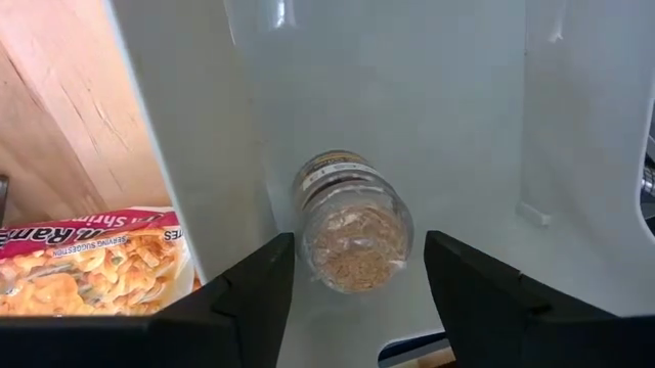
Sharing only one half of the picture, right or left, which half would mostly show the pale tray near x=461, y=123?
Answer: right
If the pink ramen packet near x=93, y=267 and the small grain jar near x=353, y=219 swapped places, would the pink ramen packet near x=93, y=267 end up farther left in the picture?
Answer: no
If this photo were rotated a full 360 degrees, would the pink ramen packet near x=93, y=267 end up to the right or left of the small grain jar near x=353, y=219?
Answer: left
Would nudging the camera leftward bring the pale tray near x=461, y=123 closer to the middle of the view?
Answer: no
